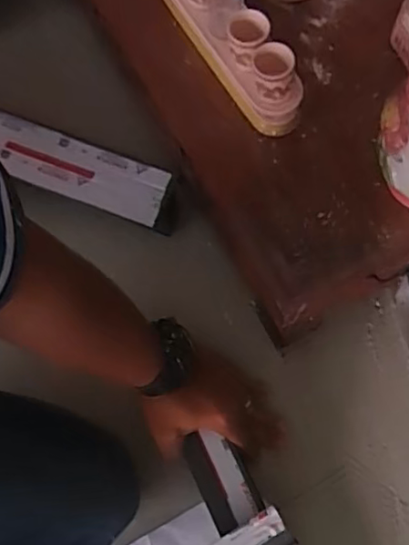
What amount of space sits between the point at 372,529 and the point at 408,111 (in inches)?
16.38

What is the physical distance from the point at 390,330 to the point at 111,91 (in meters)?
0.475

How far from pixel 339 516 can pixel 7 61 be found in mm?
722

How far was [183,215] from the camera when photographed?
756 mm

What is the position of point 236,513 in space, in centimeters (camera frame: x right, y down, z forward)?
(3.0, 24.1, 55.7)

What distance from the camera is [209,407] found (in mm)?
565

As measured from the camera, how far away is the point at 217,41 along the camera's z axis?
0.668 meters

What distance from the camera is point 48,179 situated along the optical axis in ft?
2.439

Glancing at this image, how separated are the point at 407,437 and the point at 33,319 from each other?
0.442m

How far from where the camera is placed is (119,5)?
2.860ft

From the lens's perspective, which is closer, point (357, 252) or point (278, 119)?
point (357, 252)

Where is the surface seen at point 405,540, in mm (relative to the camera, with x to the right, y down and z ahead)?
(215, 286, 567)

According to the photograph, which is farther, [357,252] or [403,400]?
[403,400]

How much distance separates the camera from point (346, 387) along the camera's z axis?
65.2 centimetres

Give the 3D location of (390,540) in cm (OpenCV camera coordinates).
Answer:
(19.8, 28.7, 57.0)

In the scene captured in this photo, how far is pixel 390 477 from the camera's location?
59.8 cm

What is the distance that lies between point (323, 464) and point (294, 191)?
0.961 ft

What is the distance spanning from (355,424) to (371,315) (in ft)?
0.432

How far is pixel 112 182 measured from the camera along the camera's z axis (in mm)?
734

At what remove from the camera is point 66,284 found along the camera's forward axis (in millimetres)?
390
